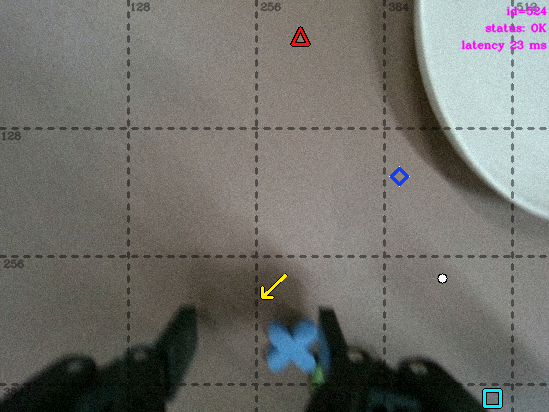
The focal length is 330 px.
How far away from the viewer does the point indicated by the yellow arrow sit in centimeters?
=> around 16.4 centimetres
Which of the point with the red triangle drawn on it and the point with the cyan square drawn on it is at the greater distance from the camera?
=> the point with the cyan square drawn on it
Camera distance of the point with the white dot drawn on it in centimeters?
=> around 18.1 centimetres
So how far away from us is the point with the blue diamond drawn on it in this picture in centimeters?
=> around 17.0 centimetres
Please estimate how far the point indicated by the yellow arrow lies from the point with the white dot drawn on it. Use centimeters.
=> around 9.9 centimetres
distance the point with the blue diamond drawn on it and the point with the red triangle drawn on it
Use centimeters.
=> around 8.4 centimetres
